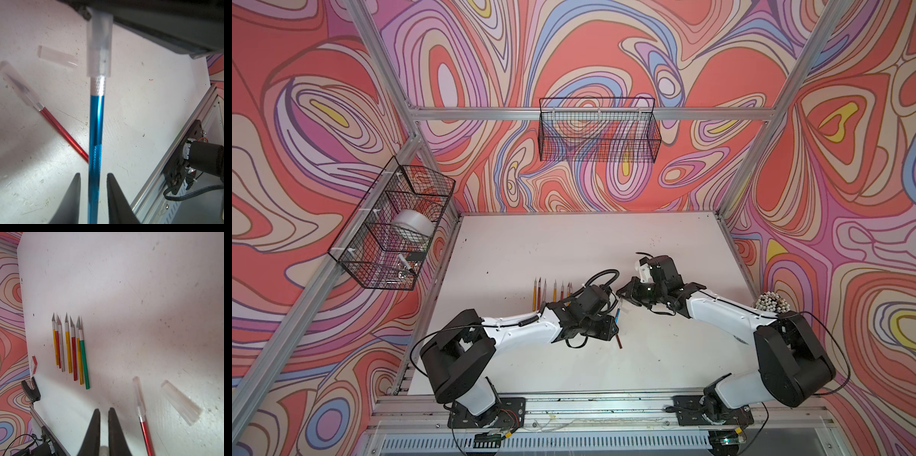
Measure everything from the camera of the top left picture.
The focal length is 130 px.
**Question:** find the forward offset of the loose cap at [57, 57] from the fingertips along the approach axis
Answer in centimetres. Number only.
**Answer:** 8.9

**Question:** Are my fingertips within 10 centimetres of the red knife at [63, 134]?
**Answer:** yes

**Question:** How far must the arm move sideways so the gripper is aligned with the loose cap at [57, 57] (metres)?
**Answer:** 0.041 left

